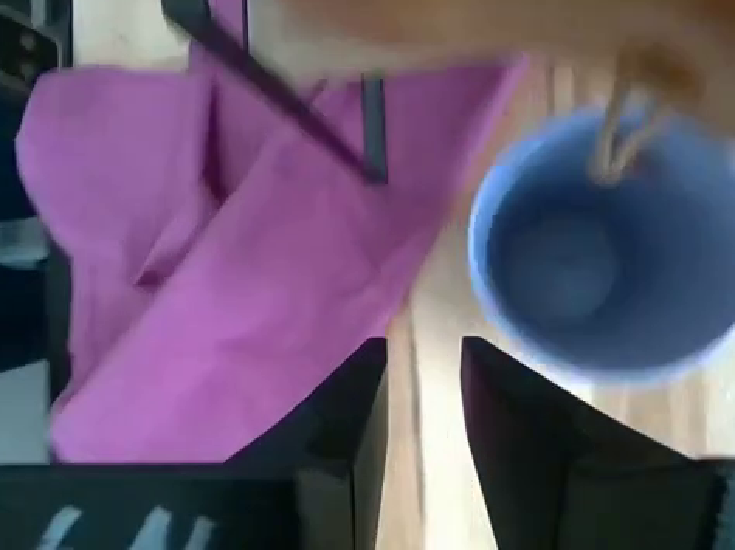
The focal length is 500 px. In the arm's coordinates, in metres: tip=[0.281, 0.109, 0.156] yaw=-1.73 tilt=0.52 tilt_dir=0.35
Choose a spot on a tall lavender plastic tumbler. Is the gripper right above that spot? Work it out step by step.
Tall lavender plastic tumbler: pixel (617, 270)
Spot straight below the gripper: (485, 333)
Offset right in the picture: about 0.065 m
Offset up in the picture: about 0.033 m
Picture right, in the arm's axes = (cos(yaw), sin(yaw)) = (cos(-1.73), sin(-1.73)) = (-0.159, -0.987)
Picture up, in the arm's axes = (-sin(yaw), cos(yaw)) = (0.987, -0.159)
Move = offset right * picture right + offset up * picture up = 0.065 * (-0.159, -0.987) + 0.033 * (0.987, -0.159) = (0.022, -0.069) m
New position = tip + move = (0.281, 0.109) + (0.022, -0.069) = (0.303, 0.040) m
Length of the move = sqrt(0.022^2 + (-0.069)^2) = 0.072 m
Lined up (within 0.02 m)? 0.072 >= 0.02, so no
